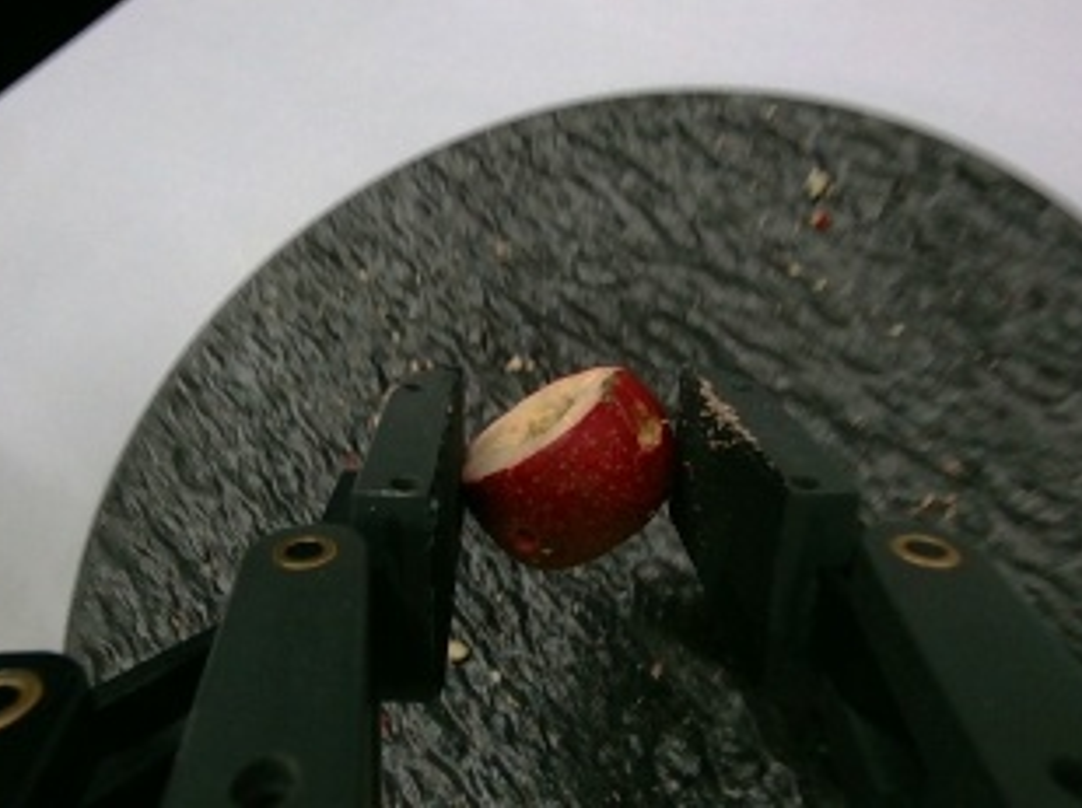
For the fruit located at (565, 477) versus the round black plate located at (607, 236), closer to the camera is the fruit.
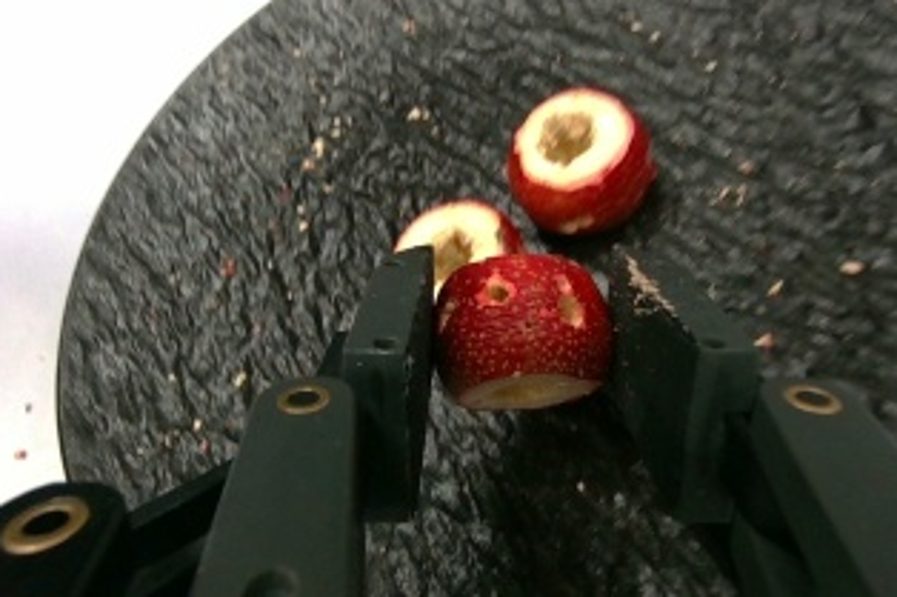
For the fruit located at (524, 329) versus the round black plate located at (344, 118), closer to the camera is the fruit.
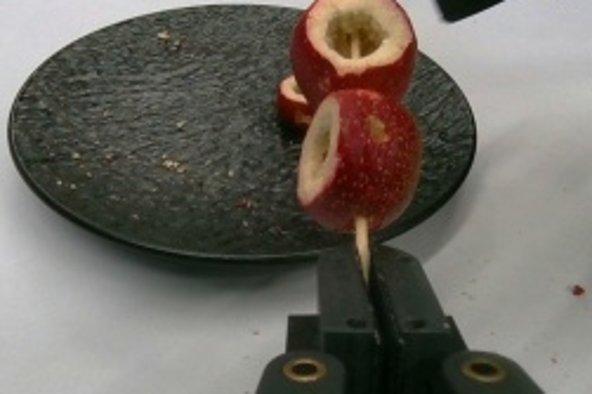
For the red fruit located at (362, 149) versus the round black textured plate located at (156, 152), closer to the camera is the red fruit.
